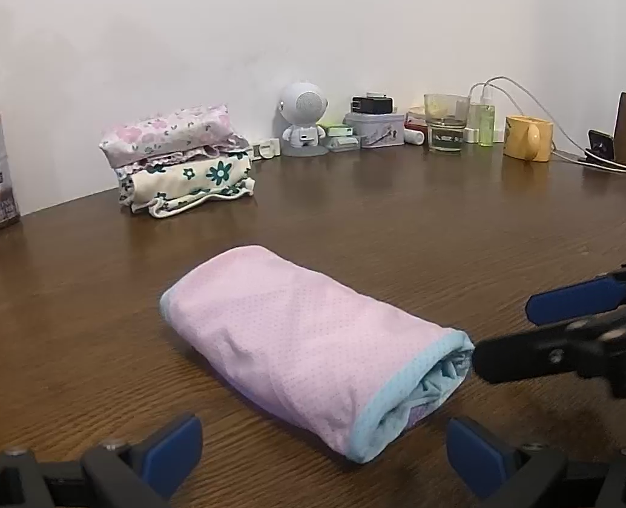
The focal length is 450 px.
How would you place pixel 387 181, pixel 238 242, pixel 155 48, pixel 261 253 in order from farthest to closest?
pixel 155 48 > pixel 387 181 > pixel 238 242 > pixel 261 253

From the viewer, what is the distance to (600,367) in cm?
12.4

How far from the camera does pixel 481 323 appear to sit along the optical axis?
28.3 centimetres

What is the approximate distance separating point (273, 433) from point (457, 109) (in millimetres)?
757

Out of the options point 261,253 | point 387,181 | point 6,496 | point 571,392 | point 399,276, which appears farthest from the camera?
point 387,181

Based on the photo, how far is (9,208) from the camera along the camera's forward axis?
566 mm

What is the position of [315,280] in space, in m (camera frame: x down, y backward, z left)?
(0.015, -0.258, -0.002)

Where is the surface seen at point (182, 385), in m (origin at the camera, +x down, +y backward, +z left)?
(0.072, -0.238, 0.074)

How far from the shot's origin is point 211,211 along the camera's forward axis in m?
0.520

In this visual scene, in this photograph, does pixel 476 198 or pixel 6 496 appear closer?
pixel 6 496

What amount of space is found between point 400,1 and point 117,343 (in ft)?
2.950

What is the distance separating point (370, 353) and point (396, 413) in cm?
2.9

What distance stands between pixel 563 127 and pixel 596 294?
1.346 metres

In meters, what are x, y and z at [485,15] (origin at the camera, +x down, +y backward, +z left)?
(-0.626, -0.976, -0.426)

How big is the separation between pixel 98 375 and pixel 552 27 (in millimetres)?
1447

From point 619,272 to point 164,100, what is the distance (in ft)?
2.320

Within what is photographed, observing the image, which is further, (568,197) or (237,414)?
(568,197)

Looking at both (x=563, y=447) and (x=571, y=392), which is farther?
(x=571, y=392)

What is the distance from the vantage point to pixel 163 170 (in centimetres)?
51.8

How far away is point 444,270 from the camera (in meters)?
0.357

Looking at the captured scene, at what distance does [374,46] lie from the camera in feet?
2.841

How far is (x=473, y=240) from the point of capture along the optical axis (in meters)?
0.415

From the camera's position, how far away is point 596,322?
5.24 inches
